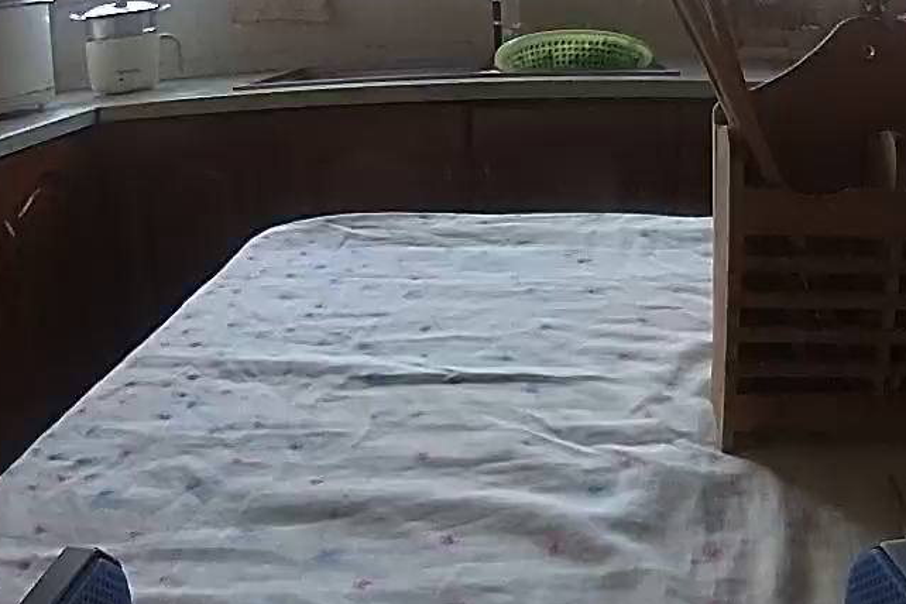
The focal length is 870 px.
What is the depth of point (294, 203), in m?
1.523
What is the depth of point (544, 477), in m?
0.352
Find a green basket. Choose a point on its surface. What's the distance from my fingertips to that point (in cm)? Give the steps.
Where the fingertips would meet: at (487, 525), depth ≈ 13.1 cm
Green basket: at (565, 50), depth ≈ 151.1 cm
Ahead = object depth - fingertip depth = 151.1 - 13.1 = 138.0 cm
Right of the fingertips ≈ 13.6 cm
Down from the fingertips ≈ -48.0 cm
Distance = √(ahead² + right² + down²) = √(138.0² + 13.6² + (-48.0)²) = 146.7 cm
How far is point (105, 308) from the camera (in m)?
1.550
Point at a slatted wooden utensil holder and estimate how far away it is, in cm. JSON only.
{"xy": [871, 311], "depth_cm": 34.2}
